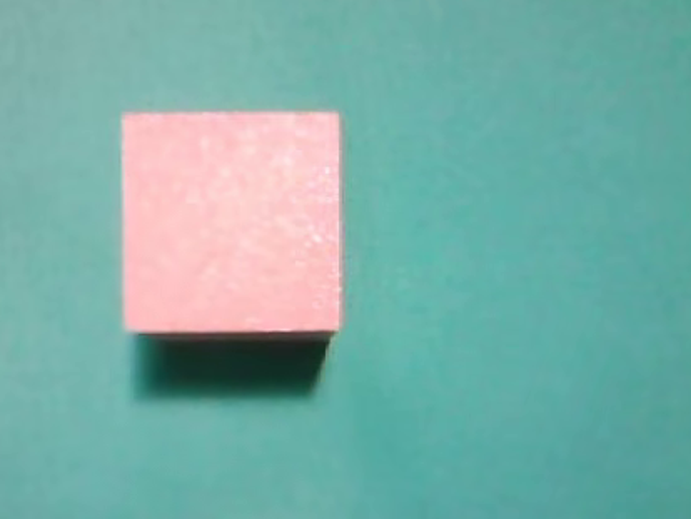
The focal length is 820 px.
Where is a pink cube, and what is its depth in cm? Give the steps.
Position in the image: (229, 221)
Endpoints: (232, 114), (232, 334)
Size in the image = 334 − 114 = 220 px
Actual size ≈ 3.0 cm
Distance from the camera = focal length × actual size / size in the image = 820 × 3.0 / 220 = 11.2 cm
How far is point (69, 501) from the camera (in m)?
0.138
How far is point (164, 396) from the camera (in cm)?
13.8
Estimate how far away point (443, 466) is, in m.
0.139
